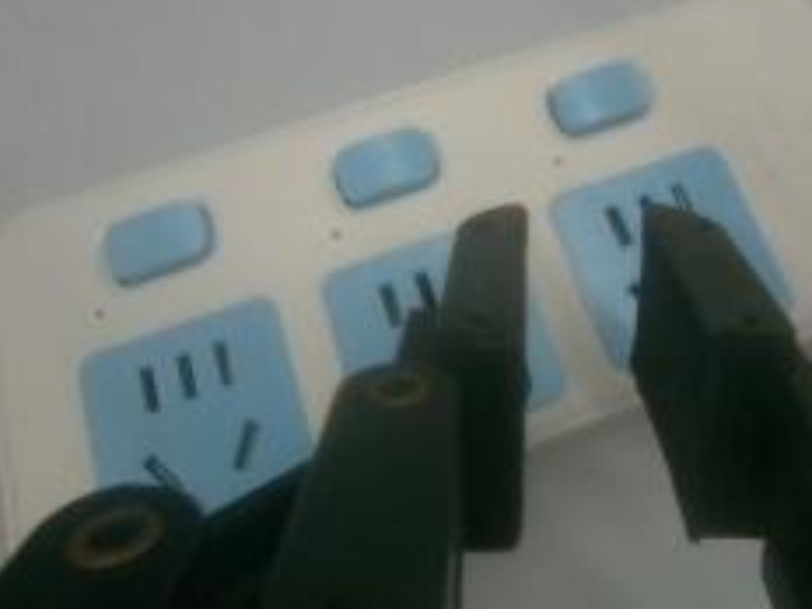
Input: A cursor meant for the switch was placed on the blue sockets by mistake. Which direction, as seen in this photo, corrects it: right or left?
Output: right
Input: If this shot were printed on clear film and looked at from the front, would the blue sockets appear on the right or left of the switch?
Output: left
